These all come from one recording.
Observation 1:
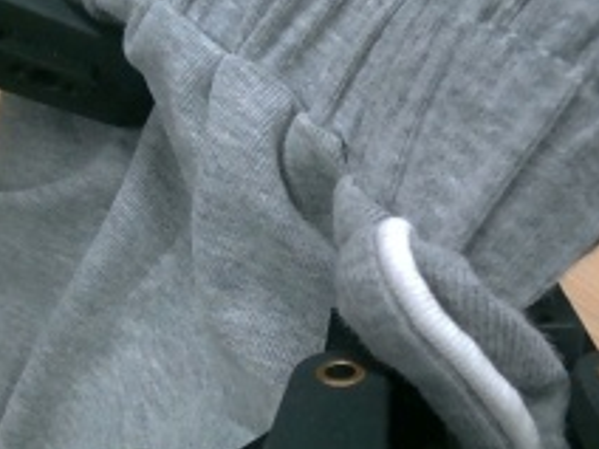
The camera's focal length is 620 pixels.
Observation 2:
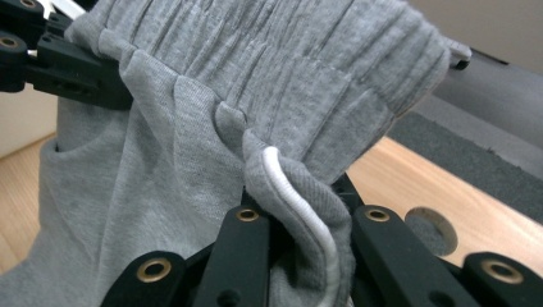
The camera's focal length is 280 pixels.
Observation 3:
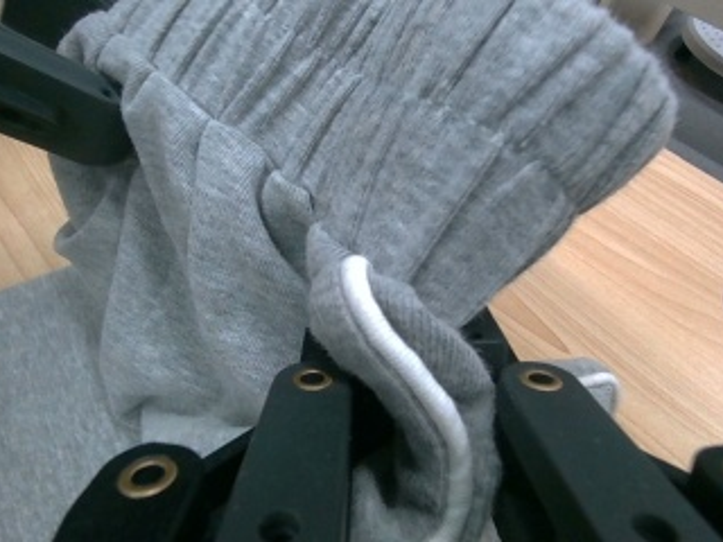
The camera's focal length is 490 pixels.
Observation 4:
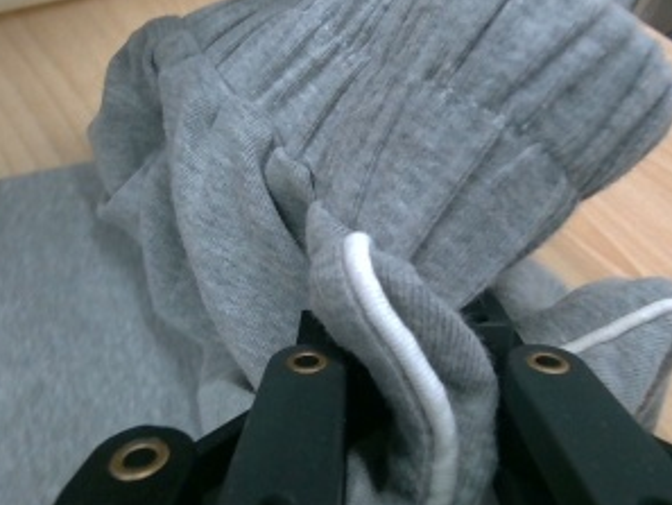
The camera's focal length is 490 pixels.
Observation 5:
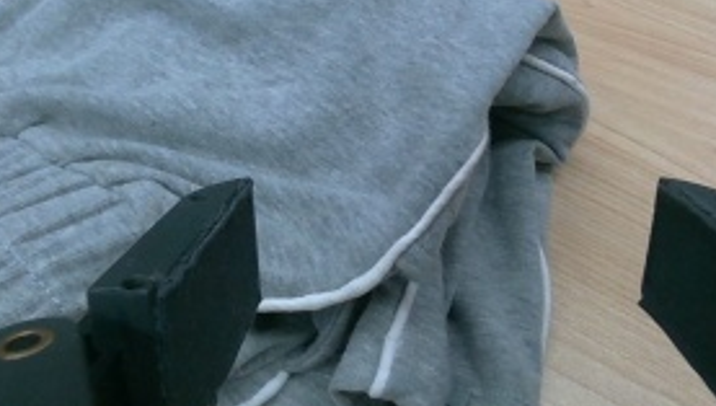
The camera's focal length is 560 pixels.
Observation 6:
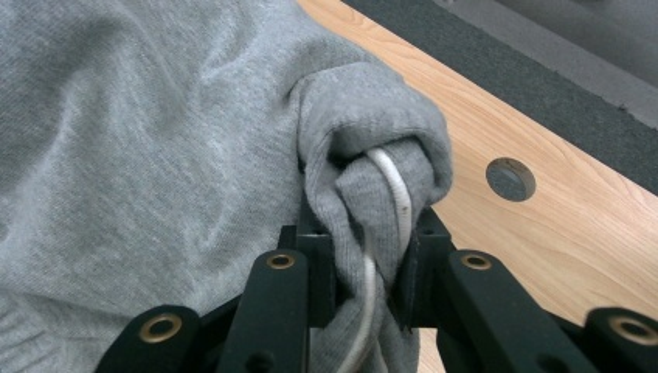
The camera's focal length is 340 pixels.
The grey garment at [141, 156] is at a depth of 9.5 cm.
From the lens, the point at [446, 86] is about 38.6 cm away.
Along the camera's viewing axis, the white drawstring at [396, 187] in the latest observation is 7.5 cm out.
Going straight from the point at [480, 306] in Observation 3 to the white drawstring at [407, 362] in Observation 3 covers 1.9 cm.
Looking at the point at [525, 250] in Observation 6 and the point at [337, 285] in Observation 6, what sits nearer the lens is the point at [337, 285] in Observation 6.
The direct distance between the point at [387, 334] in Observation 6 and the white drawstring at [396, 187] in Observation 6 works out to 3.7 cm.
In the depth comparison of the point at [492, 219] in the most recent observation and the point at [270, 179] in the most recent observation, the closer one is the point at [270, 179] in the most recent observation.
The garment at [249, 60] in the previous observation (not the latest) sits 16.6 cm from the camera.
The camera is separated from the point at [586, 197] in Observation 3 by 7.9 cm.
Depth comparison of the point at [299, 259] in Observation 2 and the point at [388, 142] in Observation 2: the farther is the point at [388, 142] in Observation 2.
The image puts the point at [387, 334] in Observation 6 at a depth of 8.3 cm.
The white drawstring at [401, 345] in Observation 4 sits 7.3 cm from the camera.
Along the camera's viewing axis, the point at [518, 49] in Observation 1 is 7.6 cm out.
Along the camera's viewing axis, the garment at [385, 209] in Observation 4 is 8.6 cm out.
